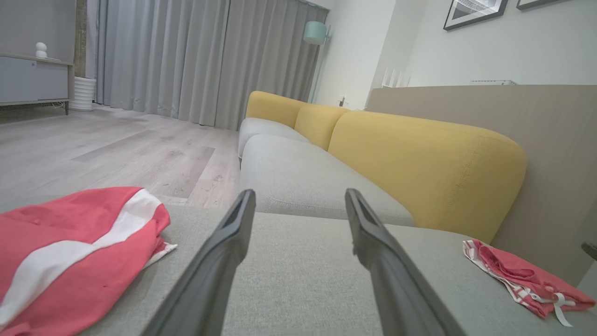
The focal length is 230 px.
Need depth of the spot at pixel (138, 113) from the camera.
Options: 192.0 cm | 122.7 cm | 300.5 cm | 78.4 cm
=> 300.5 cm
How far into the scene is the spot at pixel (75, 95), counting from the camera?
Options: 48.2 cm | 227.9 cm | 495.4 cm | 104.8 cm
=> 227.9 cm
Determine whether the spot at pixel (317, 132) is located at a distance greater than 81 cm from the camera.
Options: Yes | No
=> Yes
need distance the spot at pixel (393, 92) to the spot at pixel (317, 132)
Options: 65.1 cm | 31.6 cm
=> 65.1 cm
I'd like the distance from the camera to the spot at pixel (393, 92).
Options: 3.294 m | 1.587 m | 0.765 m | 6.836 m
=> 1.587 m
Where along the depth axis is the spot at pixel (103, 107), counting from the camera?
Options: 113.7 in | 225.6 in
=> 113.7 in
